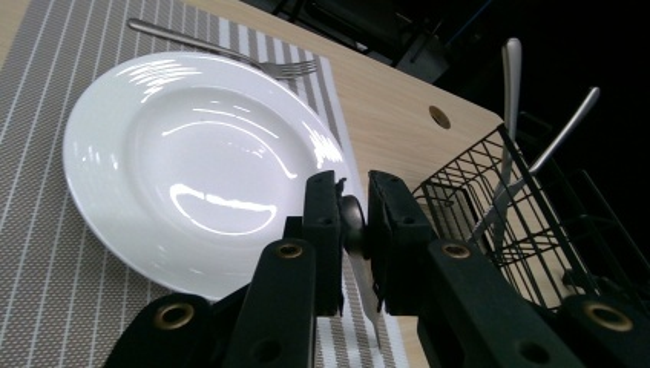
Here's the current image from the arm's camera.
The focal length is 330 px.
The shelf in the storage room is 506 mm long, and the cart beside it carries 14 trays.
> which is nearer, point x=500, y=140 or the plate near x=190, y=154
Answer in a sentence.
That would be the plate near x=190, y=154.
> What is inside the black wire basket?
Silver utensils
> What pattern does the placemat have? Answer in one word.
Striped
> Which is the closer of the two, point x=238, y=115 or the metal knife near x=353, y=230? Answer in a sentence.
It looks like the metal knife near x=353, y=230 is nearer.
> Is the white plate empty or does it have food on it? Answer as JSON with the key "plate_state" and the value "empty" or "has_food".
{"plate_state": "empty"}
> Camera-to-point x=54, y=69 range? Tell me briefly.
Around 9.7 inches.
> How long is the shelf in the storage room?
The shelf in the storage room is 506 mm long.
